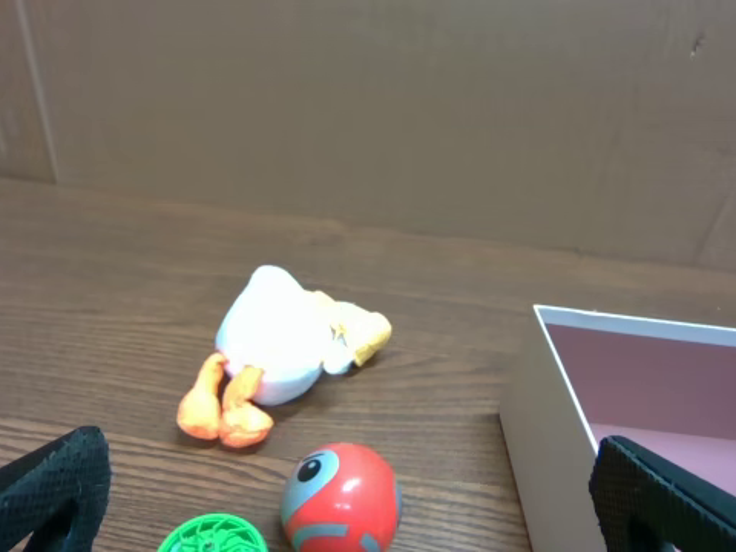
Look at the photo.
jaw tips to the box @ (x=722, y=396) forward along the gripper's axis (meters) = 0.18
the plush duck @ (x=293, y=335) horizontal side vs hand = left
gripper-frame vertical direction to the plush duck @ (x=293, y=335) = down
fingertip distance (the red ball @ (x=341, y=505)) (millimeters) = 140
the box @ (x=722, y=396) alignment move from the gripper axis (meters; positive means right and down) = [0.23, 0.13]
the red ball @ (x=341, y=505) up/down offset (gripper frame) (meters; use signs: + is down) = 0.11
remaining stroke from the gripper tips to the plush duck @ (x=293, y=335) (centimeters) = 20
